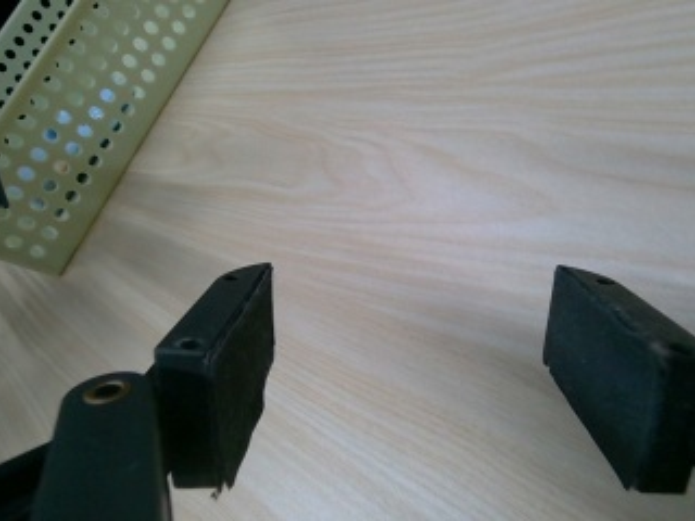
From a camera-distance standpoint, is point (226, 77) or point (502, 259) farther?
point (226, 77)

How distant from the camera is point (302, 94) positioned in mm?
265

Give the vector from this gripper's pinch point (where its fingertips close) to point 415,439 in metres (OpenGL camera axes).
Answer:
(0.009, -0.050, -0.035)

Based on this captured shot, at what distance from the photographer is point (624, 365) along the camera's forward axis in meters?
0.067

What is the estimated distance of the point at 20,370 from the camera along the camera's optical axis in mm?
331

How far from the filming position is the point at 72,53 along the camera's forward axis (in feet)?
1.043

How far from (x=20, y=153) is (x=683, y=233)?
36.3 centimetres

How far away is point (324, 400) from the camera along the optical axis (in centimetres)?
17.3

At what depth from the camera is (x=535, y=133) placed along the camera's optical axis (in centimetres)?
16.6

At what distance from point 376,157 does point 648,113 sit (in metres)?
0.104

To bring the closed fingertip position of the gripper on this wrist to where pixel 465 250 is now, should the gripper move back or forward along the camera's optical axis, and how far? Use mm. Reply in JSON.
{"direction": "forward", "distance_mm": 52}

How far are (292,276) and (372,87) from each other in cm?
10.1

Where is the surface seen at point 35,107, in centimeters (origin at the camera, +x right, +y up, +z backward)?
(-20.3, 10.0, -31.3)

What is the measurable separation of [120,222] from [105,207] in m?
0.039

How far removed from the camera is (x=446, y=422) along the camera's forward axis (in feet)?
0.471

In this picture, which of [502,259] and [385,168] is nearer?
[502,259]

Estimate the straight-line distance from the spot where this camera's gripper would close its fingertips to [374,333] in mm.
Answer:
63

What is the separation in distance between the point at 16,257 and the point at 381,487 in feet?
1.007

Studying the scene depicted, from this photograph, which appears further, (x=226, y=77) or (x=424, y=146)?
(x=226, y=77)

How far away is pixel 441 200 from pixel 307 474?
11.0 cm

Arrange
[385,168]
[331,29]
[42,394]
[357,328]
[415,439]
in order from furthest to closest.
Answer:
1. [42,394]
2. [331,29]
3. [385,168]
4. [357,328]
5. [415,439]

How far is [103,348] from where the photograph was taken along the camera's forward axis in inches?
10.95

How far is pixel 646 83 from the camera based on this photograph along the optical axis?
5.85 inches

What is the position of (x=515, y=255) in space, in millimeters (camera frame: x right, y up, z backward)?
(55, 2, -152)

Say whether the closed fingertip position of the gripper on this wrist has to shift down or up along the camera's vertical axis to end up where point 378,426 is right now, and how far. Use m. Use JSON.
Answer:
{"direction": "down", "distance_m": 0.049}

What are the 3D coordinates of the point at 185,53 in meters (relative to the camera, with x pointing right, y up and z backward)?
(-0.126, 0.162, -0.371)

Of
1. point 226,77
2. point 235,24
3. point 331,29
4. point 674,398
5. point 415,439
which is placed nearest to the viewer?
point 674,398
